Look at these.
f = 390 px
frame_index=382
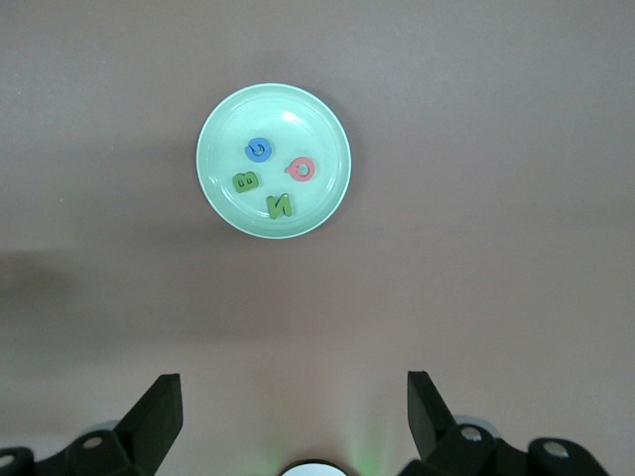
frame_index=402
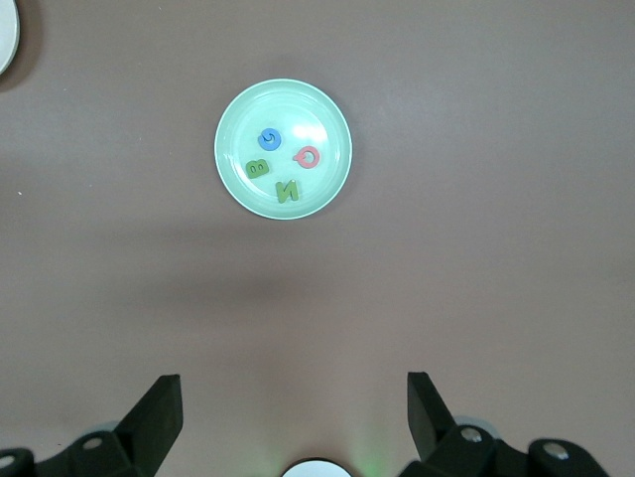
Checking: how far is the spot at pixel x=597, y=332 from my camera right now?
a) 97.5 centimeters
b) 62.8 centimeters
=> b
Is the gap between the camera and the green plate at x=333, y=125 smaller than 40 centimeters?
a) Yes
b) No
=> b
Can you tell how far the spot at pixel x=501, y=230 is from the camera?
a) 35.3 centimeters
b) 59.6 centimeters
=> b
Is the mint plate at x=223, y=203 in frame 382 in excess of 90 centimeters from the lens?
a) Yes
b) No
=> b
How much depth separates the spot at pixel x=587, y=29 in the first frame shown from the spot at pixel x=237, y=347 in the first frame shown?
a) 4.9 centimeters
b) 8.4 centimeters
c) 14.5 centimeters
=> c
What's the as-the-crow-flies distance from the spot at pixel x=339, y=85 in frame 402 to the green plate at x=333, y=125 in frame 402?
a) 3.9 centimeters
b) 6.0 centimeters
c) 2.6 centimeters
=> b
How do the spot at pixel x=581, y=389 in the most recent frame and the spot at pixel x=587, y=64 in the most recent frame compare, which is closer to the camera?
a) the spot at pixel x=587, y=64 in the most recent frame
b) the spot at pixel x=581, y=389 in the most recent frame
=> a
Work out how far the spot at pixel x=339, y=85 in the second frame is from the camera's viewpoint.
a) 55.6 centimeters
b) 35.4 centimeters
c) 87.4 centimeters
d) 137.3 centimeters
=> a
